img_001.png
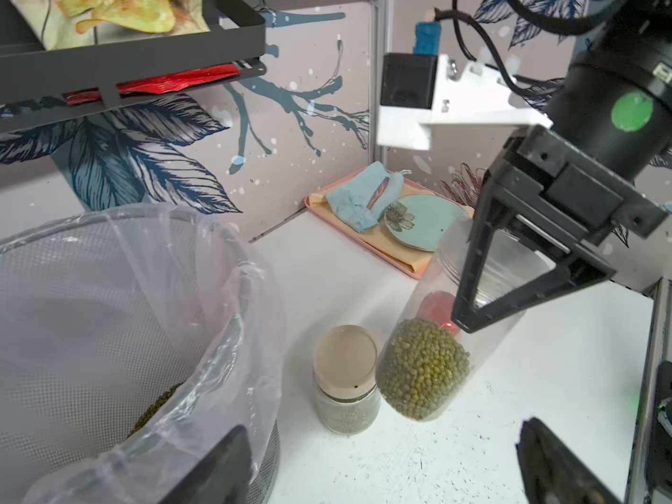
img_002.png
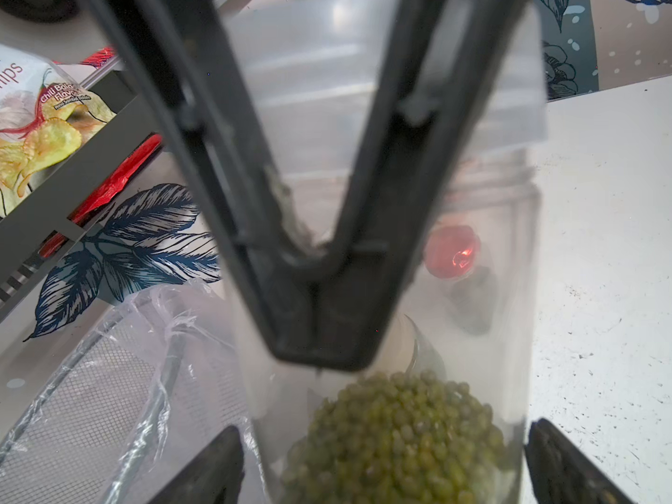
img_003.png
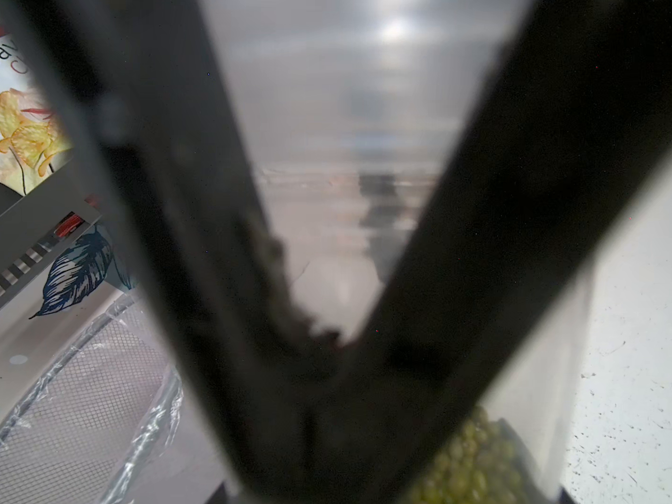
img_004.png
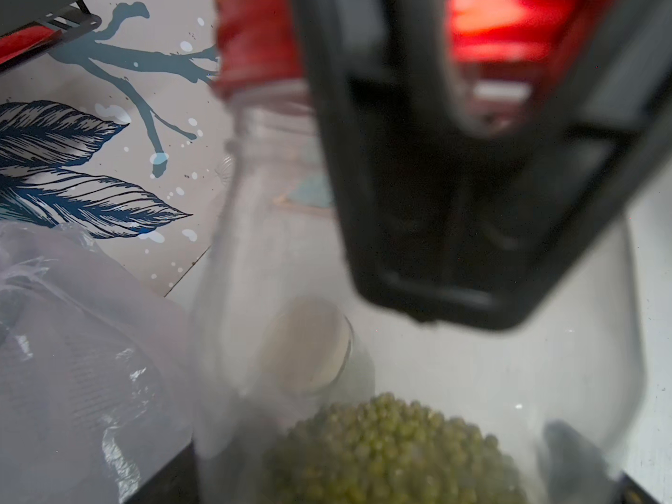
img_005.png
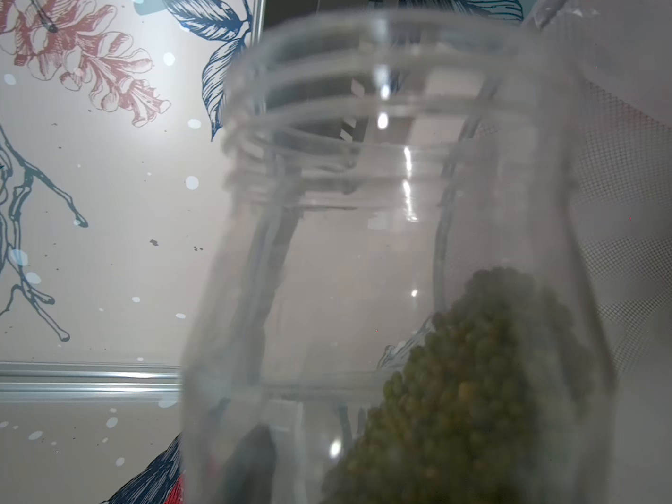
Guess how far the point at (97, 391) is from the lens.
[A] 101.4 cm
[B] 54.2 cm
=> B
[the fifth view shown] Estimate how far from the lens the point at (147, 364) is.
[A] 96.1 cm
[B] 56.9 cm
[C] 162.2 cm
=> B
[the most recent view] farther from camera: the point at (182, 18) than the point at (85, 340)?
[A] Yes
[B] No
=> B
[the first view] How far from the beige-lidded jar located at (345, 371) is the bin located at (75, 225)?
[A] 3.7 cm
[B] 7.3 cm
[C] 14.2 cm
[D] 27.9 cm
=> D
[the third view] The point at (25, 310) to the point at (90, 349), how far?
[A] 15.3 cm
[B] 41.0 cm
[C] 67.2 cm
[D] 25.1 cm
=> D
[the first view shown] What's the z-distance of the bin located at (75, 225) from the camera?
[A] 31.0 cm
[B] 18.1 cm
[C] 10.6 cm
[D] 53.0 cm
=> A
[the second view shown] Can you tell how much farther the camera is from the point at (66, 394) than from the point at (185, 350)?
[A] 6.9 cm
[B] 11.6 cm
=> B
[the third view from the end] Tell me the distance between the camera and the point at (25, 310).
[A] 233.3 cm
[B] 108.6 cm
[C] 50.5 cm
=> C
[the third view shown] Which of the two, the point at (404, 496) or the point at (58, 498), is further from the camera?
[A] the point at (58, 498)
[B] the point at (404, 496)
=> A
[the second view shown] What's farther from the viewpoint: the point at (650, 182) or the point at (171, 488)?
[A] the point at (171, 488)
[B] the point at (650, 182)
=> B
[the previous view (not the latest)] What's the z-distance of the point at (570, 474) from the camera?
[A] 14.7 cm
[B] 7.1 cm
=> B
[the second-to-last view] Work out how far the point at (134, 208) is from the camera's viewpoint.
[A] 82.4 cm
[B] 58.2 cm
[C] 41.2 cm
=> B
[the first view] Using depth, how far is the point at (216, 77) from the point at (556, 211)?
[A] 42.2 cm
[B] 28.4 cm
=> A
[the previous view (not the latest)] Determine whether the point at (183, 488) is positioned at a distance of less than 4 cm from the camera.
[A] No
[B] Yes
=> A
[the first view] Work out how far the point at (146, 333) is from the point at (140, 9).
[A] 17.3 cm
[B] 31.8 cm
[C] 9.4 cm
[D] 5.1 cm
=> B
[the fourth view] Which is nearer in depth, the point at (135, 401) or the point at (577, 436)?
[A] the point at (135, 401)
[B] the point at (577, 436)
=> A
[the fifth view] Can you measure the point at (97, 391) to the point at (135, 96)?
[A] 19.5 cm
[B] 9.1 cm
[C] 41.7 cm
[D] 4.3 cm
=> C
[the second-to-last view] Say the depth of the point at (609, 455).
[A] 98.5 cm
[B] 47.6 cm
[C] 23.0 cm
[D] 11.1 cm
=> C
